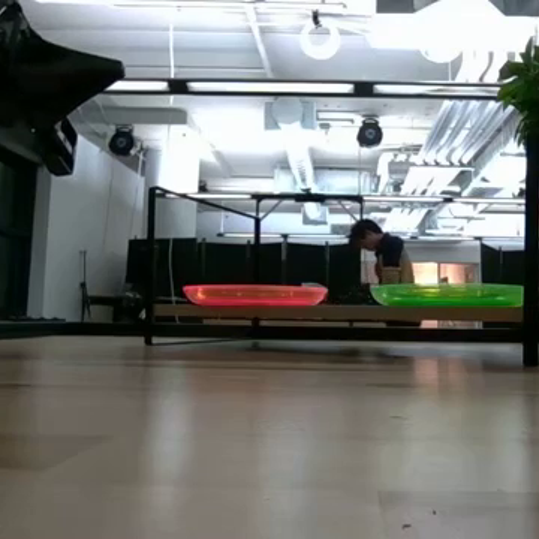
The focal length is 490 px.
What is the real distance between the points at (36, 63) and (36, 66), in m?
0.01
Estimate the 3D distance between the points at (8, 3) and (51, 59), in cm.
7.7
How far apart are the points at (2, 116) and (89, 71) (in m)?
0.08
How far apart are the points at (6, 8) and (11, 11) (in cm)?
0.5
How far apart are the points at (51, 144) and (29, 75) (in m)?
0.10
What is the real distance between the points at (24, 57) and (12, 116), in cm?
5.5
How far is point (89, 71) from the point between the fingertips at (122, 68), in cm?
2.7
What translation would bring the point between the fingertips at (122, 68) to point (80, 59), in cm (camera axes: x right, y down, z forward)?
-2.7, -0.1, -1.4
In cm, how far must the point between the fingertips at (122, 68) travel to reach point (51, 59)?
5.1
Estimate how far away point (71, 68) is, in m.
0.38
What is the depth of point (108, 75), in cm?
39.5
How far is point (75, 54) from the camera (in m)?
0.39
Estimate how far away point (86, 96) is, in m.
0.40
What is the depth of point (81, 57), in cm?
38.8
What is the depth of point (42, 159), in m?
0.43
